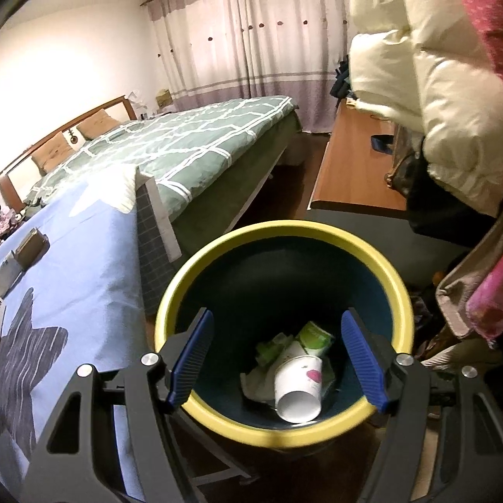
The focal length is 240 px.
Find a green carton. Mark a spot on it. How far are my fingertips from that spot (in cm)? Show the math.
Where the fingertips would meet: at (278, 318), depth ≈ 12.9 cm
Green carton: at (316, 337), depth ≈ 33.1 cm
Forward = object depth - fingertip depth = 33.1 - 12.9 = 20.2 cm
Right of the fingertips ≈ 5.7 cm
Down from the fingertips ≈ 8.7 cm
Distance = √(forward² + right² + down²) = √(20.2² + 5.7² + 8.7²) = 22.7 cm
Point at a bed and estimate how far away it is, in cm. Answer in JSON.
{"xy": [186, 143], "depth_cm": 103.7}
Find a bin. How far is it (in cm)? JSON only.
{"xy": [279, 236], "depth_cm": 28.7}
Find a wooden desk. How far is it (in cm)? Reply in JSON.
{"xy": [356, 163], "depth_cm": 67.3}
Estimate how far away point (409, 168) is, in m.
0.467
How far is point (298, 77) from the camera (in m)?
2.170
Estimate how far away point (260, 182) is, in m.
1.335
